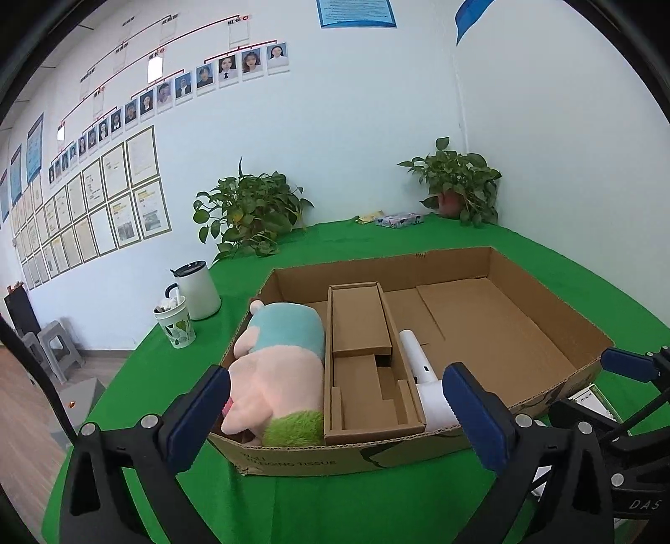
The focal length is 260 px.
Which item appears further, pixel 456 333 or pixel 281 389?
pixel 456 333

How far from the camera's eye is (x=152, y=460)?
0.142 ft

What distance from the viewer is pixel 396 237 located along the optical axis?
899mm

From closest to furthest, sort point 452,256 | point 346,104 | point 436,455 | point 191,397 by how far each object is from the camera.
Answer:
point 191,397, point 436,455, point 452,256, point 346,104

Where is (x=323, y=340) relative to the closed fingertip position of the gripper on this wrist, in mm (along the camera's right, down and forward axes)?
(-14, 24, 159)

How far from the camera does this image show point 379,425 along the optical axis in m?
0.212

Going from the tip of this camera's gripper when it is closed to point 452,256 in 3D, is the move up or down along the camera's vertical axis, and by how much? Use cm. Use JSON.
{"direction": "up", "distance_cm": 10.1}

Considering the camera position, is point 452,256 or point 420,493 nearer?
point 420,493

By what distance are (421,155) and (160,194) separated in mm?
1455

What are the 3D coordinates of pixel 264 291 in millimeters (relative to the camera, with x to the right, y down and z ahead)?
(-117, 3, 416)

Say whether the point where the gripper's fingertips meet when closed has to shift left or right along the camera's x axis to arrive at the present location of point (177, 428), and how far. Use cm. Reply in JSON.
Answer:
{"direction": "left", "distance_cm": 4.8}

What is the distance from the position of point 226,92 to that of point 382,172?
3.078 feet

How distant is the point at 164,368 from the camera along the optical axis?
1.217 ft

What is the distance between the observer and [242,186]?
1.027 meters

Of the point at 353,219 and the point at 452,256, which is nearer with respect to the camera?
the point at 452,256

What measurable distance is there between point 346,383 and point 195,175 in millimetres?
1350

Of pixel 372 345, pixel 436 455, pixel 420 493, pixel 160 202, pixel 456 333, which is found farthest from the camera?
pixel 160 202

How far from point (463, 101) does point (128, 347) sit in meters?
2.857

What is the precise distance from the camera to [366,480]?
0.623ft

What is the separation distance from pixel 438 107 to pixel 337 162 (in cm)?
63.4

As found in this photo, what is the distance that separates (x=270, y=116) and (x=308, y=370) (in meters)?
1.263

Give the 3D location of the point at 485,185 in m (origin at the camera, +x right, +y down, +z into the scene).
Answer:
(0.671, -0.465, 0.937)

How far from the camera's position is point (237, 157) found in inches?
43.57

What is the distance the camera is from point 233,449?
17.2 cm

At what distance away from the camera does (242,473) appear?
0.653 feet

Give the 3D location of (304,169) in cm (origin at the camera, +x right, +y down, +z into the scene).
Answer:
(-15.3, -59.1, 115.8)

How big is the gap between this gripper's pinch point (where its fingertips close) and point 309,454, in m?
0.101
